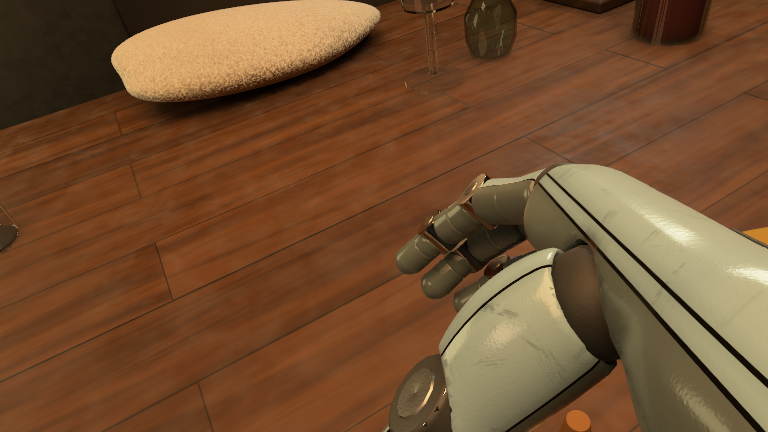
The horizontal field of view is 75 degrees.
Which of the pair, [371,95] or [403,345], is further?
[371,95]

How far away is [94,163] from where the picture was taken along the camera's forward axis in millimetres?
885

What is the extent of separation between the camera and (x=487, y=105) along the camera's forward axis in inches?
33.04

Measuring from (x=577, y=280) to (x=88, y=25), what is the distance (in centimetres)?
147.4

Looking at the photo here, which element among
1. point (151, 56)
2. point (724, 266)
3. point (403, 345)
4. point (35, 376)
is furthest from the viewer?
point (151, 56)

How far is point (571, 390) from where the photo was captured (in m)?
0.10

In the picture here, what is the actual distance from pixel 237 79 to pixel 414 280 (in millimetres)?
594

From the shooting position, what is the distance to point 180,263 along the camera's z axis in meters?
0.64

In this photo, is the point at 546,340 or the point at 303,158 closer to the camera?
the point at 546,340

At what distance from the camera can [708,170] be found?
2.054ft

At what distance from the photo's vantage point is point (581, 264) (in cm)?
10.2

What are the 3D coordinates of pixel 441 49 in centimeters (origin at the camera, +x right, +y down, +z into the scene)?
(12.2, -35.4, 105.7)

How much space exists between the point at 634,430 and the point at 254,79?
83.6cm

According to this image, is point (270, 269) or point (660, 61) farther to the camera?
point (660, 61)

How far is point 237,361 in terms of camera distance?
0.50 meters

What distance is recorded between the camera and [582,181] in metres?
0.12

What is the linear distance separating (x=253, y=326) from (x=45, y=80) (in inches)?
44.12

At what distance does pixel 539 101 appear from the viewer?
2.703 ft

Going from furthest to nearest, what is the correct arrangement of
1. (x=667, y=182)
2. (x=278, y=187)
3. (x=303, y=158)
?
(x=303, y=158), (x=278, y=187), (x=667, y=182)

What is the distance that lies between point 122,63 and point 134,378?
0.67 metres

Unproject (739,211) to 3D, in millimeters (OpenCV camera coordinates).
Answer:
(402, -5, 563)

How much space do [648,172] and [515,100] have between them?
0.884ft

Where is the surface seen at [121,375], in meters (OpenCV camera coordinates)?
(-0.270, 0.164, 0.511)
